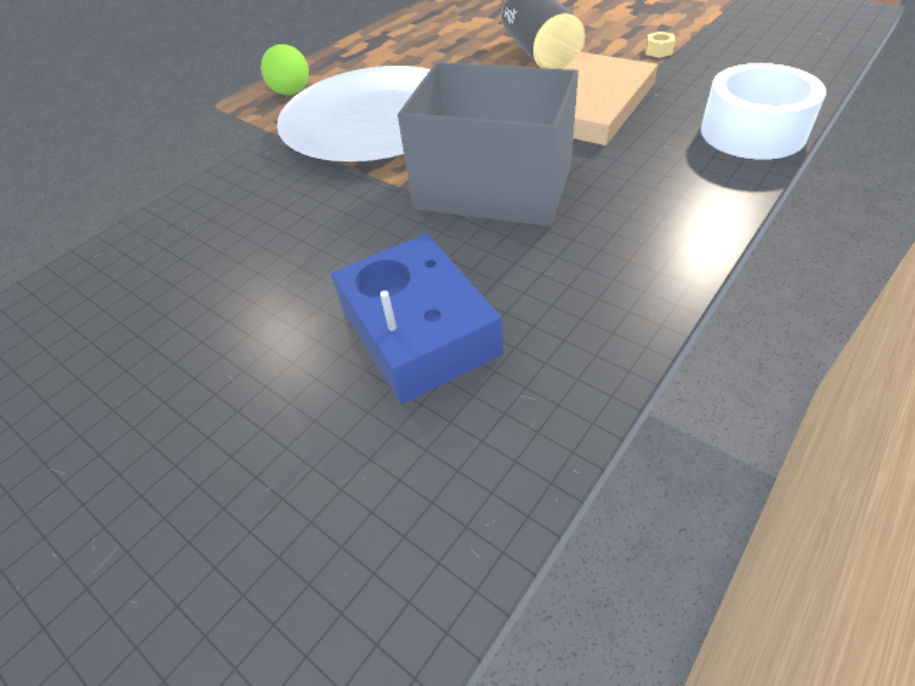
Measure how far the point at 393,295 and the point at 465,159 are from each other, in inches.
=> 6
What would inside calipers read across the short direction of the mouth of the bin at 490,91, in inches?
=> 4
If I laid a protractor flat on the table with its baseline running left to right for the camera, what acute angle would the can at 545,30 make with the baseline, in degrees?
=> 74
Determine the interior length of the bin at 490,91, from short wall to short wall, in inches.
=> 5
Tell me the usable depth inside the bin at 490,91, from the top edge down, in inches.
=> 4
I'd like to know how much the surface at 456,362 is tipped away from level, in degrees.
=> 90
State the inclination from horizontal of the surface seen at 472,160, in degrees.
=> 90
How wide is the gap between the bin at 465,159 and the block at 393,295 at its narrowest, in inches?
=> 3
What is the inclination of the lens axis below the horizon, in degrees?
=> 49
